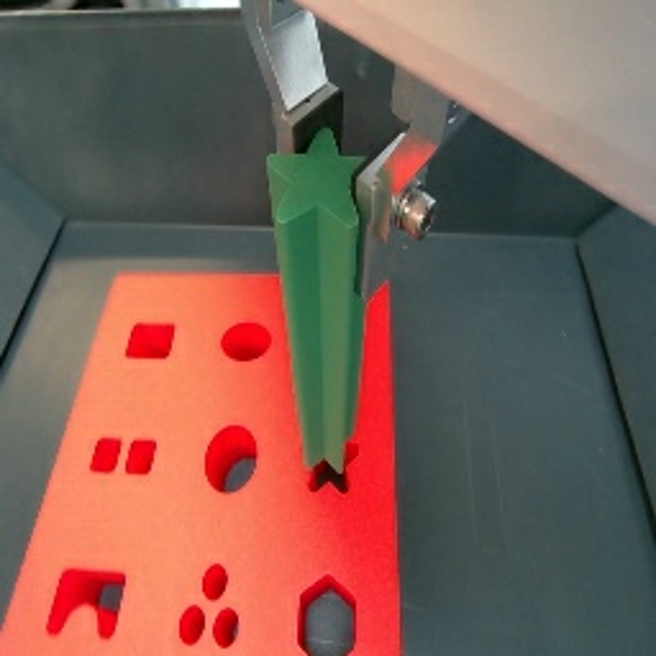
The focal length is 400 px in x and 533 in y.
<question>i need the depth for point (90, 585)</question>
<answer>25.6 centimeters</answer>
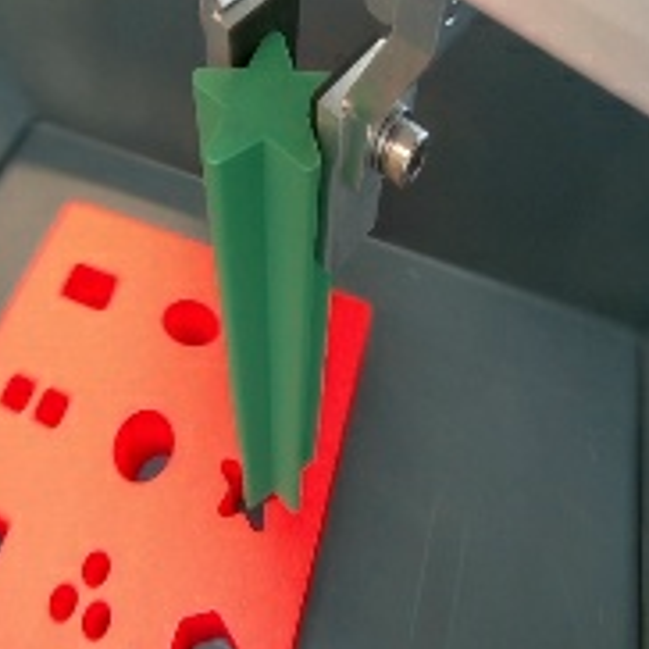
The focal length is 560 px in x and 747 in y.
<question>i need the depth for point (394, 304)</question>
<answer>42.8 centimeters</answer>
